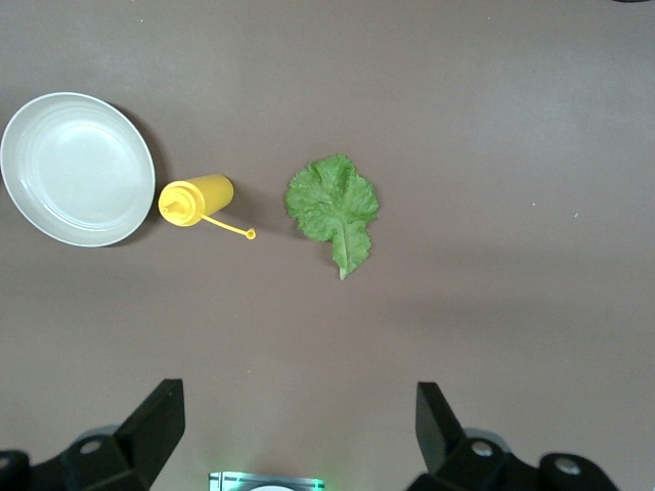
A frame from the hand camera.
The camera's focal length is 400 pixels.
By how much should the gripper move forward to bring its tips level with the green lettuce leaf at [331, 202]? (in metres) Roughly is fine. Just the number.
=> 0.38
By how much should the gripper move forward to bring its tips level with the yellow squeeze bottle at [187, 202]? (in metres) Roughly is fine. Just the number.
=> 0.25
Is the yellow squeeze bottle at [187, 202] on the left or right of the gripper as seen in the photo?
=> left
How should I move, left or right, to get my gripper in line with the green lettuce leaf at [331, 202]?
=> right
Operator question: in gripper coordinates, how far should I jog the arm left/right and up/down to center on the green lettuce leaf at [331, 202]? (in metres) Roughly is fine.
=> 0.02 right and 0.08 up
